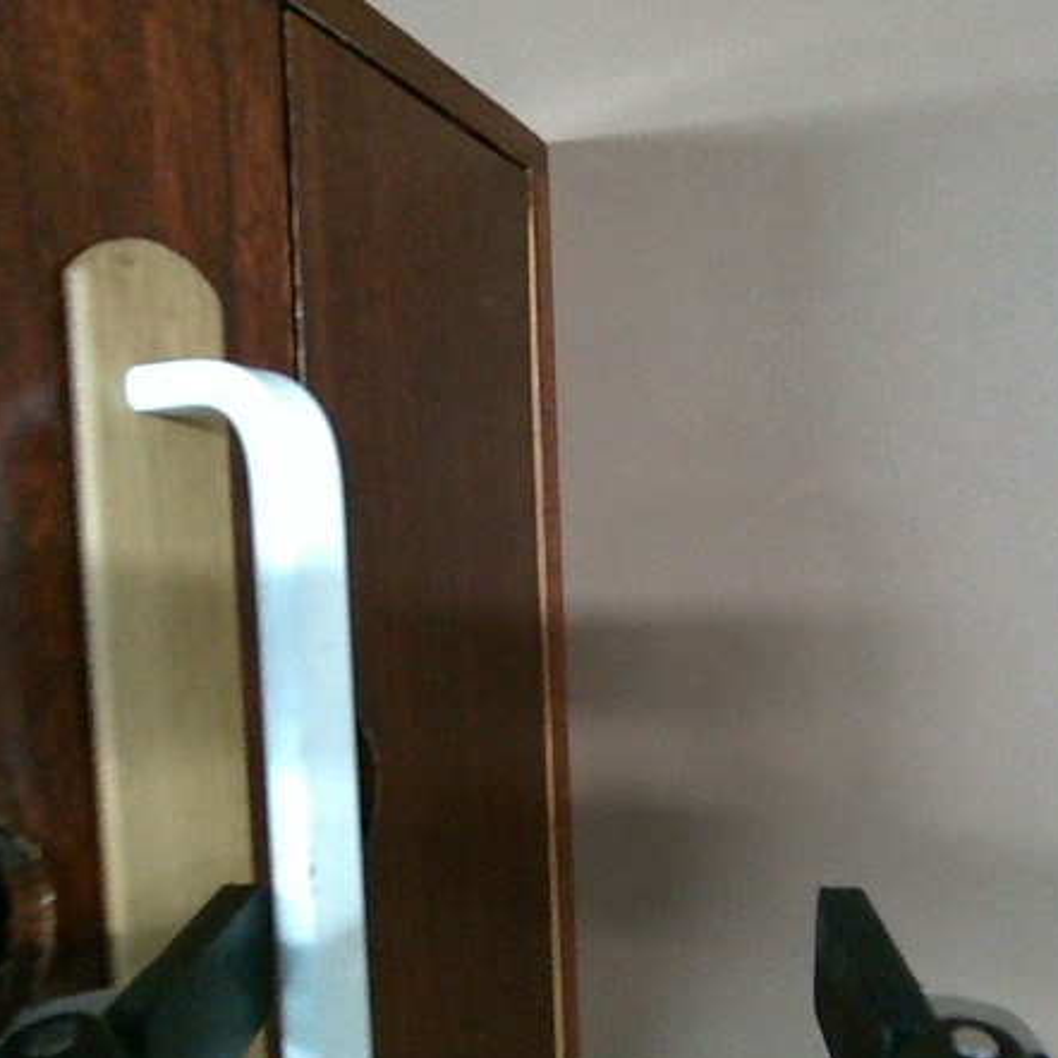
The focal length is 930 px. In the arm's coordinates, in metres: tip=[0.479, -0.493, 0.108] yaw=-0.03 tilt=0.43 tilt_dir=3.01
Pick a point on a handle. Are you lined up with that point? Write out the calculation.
Handle: at (276, 420)
Spot straight below the gripper: (737, 774)
Offset right in the image ~ -0.023 m
Offset up in the image ~ 0.088 m
Image right, in the arm's axes = (cos(yaw), sin(yaw)) = (cos(-0.03), sin(-0.03)) = (1.000, -0.030)
Image up, in the arm's axes = (-sin(yaw), cos(yaw)) = (0.030, 1.000)
Move = offset right * image right + offset up * image up = -0.023 * (1.000, -0.030) + 0.088 * (0.030, 1.000) = (-0.020, 0.089) m
Target = tip + move = (0.479, -0.493) + (-0.020, 0.089) = (0.459, -0.404) m
Distance to move = sqrt((-0.020)**2 + 0.089**2) = 0.091 m
Lined up (within 0.02 m)? 0.091 >= 0.02, so no
